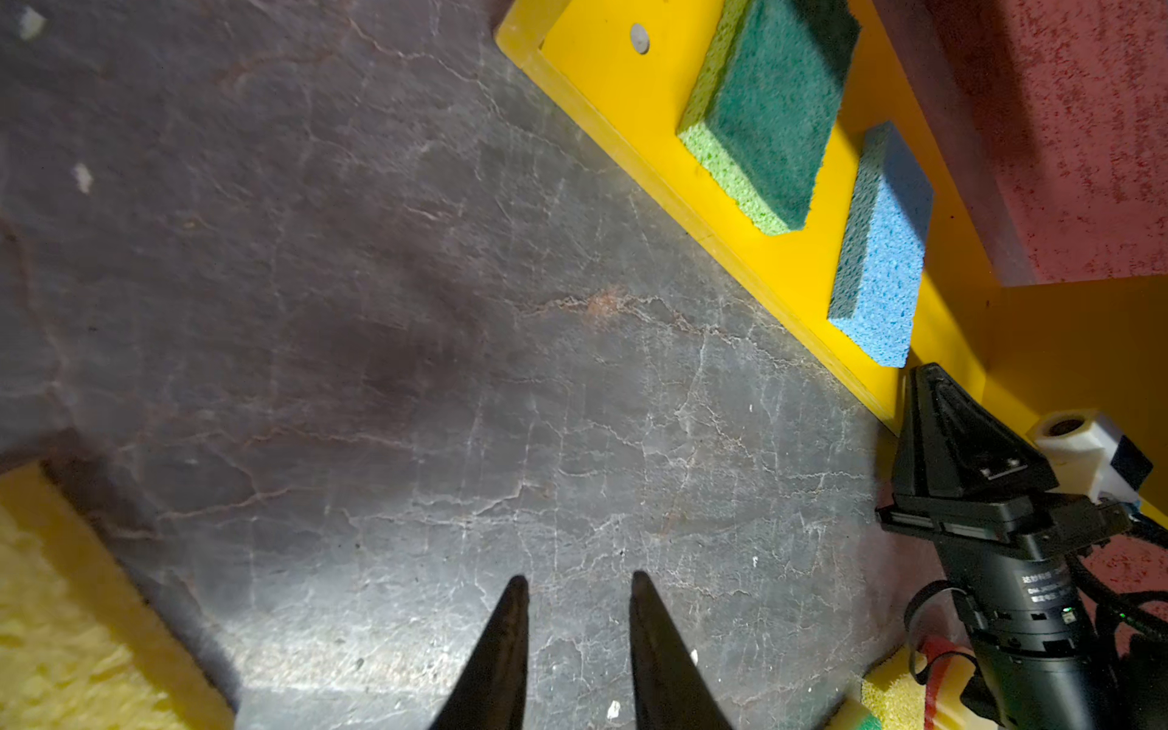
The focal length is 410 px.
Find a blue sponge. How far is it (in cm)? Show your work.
Position in the image: (882, 257)
Edge pixels: (864, 351), (903, 139)
Apparent size = sqrt((903 - 864)**2 + (351 - 139)**2) = 216 px
Actual size ~ 12.5 cm
Distance from the camera = focal length * actual size / apparent size = 410 * 12.5 / 216 = 23.7 cm
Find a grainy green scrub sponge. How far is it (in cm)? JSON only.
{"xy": [768, 89], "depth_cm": 16.9}
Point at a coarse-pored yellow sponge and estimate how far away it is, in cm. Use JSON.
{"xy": [95, 667], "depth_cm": 8.4}
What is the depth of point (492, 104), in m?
0.140
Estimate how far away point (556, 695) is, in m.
0.160
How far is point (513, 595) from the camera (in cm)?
8.6
